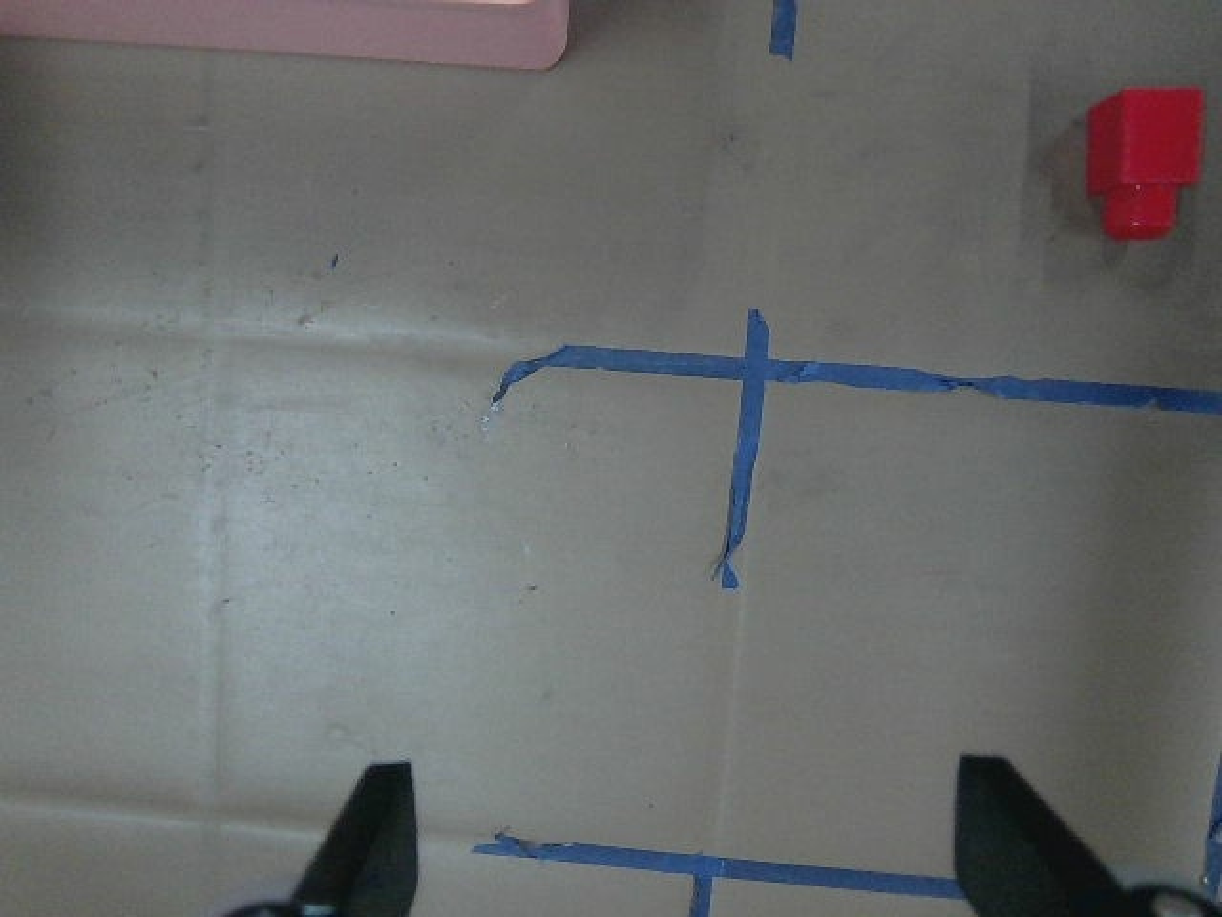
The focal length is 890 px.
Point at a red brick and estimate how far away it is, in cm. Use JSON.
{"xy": [1144, 153], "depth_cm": 35.1}
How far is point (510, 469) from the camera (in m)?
0.413
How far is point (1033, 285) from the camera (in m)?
0.391
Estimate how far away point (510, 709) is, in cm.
42.8
